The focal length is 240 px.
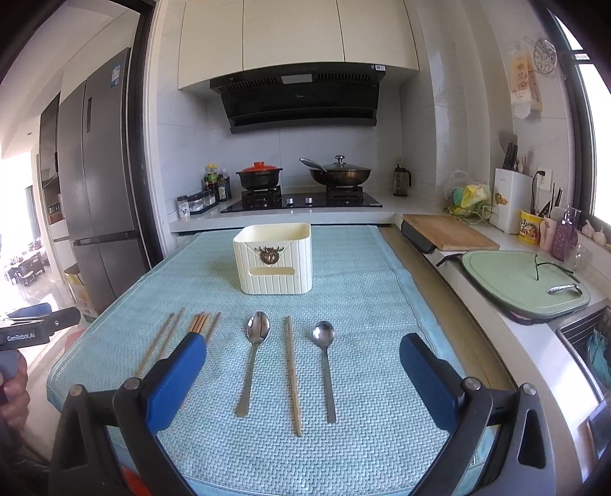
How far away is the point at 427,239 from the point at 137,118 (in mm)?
1227

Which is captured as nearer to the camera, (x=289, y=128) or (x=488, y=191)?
(x=488, y=191)

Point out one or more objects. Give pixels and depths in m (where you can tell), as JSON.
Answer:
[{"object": "single chopstick", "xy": [292, 374], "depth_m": 0.305}, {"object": "large spoon", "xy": [254, 359], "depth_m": 0.338}, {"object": "green board", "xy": [523, 282]}, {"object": "red-lidded pot", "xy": [260, 176], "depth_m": 1.101}, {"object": "wok", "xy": [338, 172], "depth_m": 1.005}, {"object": "cream utensil holder", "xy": [273, 260], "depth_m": 0.468}]

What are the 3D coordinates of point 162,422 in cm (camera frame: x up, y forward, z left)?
(-5.9, 6.1, 5.2)

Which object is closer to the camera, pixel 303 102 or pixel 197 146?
pixel 303 102

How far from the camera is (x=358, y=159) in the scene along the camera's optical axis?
132.6 centimetres

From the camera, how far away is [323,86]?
0.983 meters

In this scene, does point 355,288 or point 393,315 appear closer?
point 393,315

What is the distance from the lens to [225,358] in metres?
0.335

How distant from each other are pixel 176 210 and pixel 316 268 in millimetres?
844

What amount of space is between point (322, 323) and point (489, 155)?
0.954m

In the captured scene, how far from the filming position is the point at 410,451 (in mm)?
179

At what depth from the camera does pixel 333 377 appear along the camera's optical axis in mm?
301

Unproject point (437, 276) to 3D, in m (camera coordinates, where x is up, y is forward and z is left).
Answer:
(-0.032, 0.529, -0.347)

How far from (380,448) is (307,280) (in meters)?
0.362

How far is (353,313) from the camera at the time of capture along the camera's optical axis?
435 millimetres

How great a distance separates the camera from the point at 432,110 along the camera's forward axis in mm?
761

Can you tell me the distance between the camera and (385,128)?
47.92 inches
